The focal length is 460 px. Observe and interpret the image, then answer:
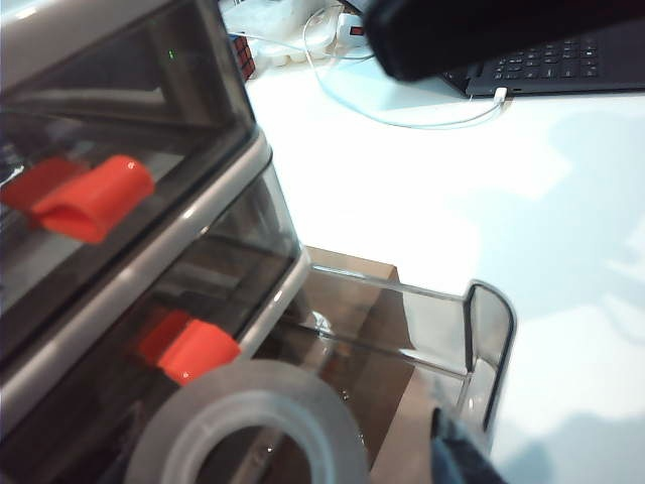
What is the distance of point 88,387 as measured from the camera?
0.107m

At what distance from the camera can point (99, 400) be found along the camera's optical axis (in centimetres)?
11.1

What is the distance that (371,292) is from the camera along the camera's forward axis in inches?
8.71

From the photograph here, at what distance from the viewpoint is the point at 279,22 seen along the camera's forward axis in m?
0.664

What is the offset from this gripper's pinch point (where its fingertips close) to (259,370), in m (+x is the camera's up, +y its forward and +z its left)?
(0.006, 0.019, 0.008)

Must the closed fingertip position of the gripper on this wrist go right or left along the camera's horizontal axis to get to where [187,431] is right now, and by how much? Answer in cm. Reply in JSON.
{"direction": "left", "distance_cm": 2.3}

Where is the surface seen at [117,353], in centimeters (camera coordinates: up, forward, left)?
(-2.7, 11.2, 5.2)

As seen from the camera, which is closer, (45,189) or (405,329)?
(45,189)

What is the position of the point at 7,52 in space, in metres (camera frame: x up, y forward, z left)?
(0.034, 0.080, 0.057)

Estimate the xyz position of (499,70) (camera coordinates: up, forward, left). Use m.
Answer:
(0.198, 0.525, -0.192)

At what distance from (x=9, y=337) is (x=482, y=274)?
0.295 meters

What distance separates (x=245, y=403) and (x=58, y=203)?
59 mm

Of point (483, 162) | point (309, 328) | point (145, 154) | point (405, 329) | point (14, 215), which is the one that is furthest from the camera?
point (483, 162)

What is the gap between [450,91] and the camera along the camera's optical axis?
0.538m

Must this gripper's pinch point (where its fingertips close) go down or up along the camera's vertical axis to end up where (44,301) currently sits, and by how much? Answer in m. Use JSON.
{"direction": "up", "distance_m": 0.026}

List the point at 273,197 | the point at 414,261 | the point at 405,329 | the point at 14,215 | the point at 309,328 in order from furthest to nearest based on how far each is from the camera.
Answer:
the point at 414,261
the point at 405,329
the point at 309,328
the point at 273,197
the point at 14,215

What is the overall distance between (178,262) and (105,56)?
0.051 metres

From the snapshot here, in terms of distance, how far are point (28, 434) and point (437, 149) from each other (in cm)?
42.2

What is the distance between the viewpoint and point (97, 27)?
0.303ft

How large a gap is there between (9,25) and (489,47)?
83 mm

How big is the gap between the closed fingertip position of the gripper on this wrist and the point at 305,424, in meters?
0.014

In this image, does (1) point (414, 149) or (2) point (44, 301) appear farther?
(1) point (414, 149)

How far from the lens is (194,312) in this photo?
0.430 feet

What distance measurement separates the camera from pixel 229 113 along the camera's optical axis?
0.429ft

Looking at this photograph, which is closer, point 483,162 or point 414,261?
point 414,261

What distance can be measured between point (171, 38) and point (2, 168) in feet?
0.158

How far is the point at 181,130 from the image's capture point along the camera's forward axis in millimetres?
118
